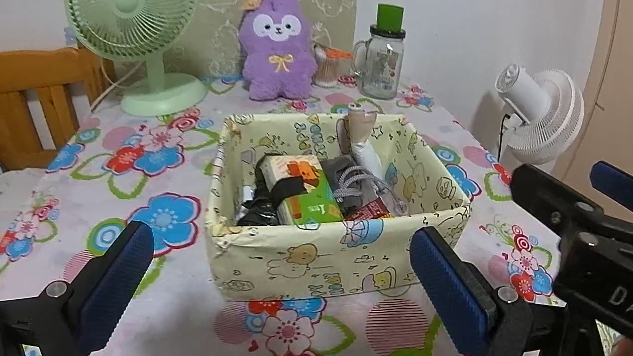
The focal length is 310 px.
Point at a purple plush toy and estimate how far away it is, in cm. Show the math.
Pixel: (276, 48)
Edge pixels: (242, 50), (311, 44)
Span in the image = √((311 − 242)² + (50 − 44)²) = 69 px
Actual span ≈ 13.4 cm
Distance = focal length × actual span / span in the image = 310 × 13.4 / 69 = 60.2 cm
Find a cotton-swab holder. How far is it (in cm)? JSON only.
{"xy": [327, 66], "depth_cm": 62.0}
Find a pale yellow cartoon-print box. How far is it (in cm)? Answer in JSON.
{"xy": [327, 255], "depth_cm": 19.7}
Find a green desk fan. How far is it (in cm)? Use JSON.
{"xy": [133, 10], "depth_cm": 38.5}
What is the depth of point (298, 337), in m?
0.21
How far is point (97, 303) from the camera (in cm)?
6.4
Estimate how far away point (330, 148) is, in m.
0.33
